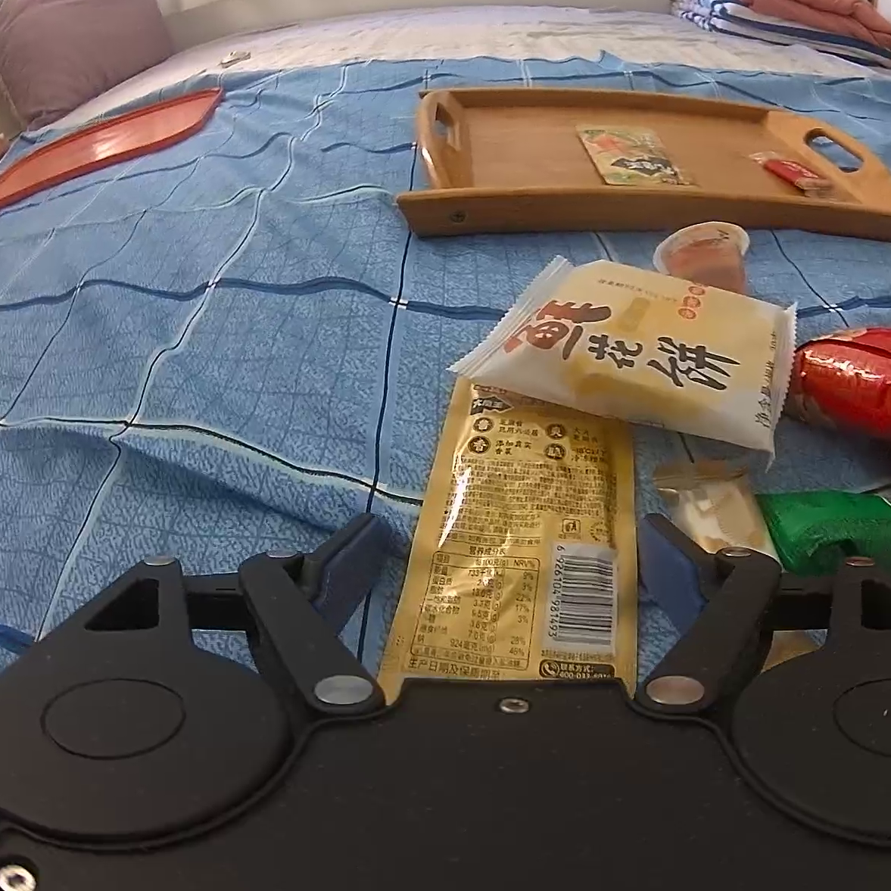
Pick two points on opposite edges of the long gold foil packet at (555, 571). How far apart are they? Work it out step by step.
True span ≈ 6.4 cm
Edge pixels: (414, 535), (634, 592)
Span in pixels = √((634 - 414)² + (592 - 535)²) = 227 px
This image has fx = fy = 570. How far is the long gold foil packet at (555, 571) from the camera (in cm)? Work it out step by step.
Distance from the camera = focal length × true span / span in pixels = 570 × 6.4 / 227 = 16.1 cm
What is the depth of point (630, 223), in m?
0.31
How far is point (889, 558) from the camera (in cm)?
12.8
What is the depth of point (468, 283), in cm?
26.5
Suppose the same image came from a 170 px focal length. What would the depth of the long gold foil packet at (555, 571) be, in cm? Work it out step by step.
Distance from the camera = focal length × true span / span in pixels = 170 × 6.4 / 227 = 4.8 cm
